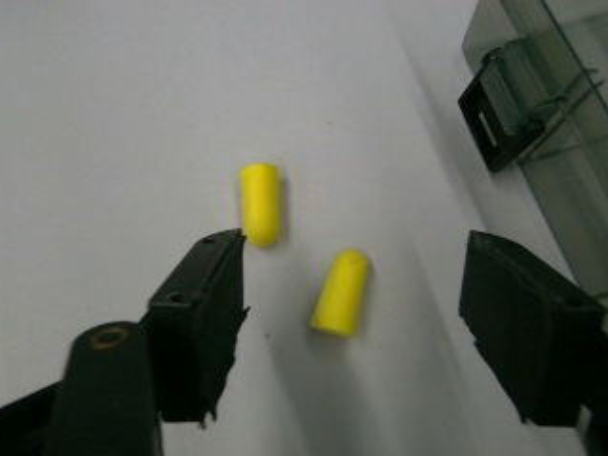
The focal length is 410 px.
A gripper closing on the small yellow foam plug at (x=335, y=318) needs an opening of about 11 mm.
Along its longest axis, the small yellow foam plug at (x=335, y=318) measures 25 mm.
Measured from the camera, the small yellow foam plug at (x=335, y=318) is 111 mm away.
